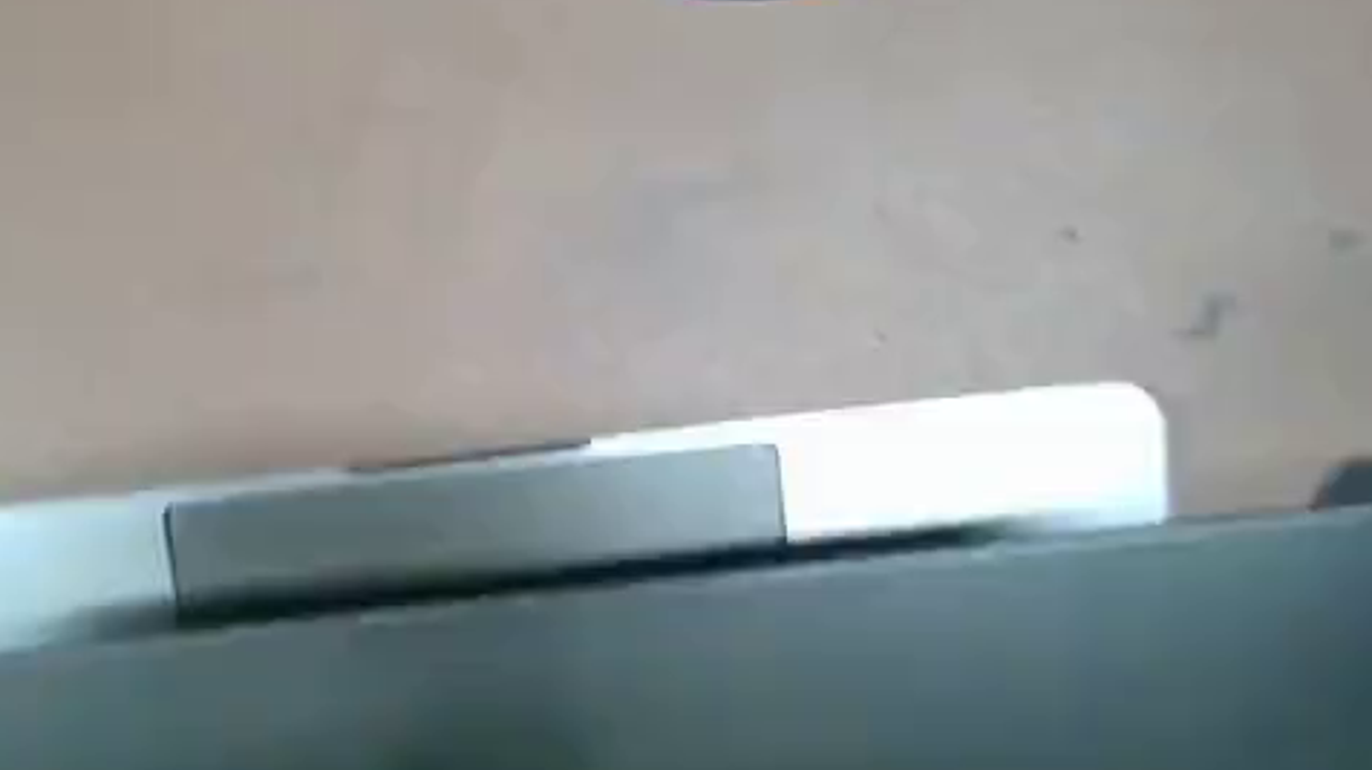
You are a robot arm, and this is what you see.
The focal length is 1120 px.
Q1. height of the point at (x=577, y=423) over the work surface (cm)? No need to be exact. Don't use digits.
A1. Zero centimetres

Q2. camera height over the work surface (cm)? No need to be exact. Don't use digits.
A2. Twenty-five centimetres

